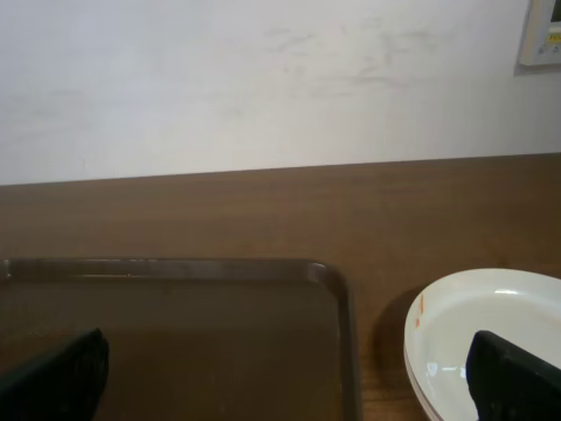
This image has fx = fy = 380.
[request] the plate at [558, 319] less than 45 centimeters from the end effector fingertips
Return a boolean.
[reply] True
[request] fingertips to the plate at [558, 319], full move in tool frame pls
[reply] Right: 22.2 centimeters, down: 13.9 centimeters, forward: 17.2 centimeters
